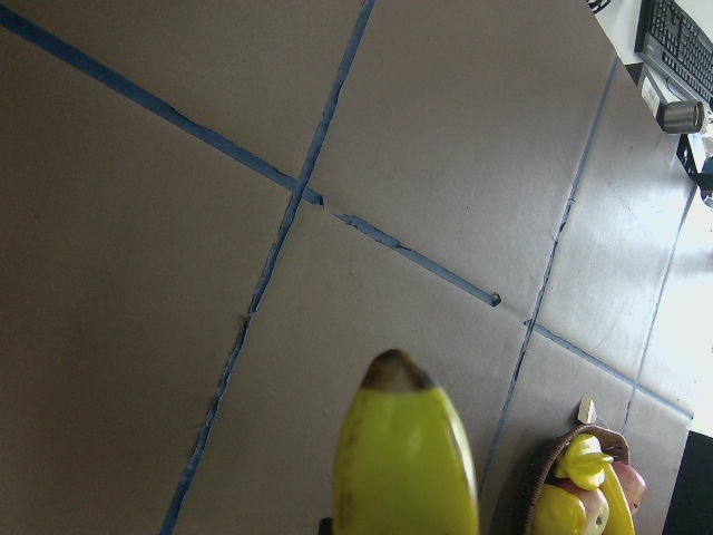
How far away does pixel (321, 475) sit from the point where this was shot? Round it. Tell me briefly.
Maybe 46 cm.
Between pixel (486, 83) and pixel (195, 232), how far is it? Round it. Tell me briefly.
That's roughly 35 cm.
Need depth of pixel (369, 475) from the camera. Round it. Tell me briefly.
Estimated at 18 cm.
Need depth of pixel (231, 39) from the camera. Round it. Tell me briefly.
Maybe 36 cm.
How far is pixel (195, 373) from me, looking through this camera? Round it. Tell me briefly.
37 cm.
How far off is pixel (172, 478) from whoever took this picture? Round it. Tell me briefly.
Close to 37 cm.
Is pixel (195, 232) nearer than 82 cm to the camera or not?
yes
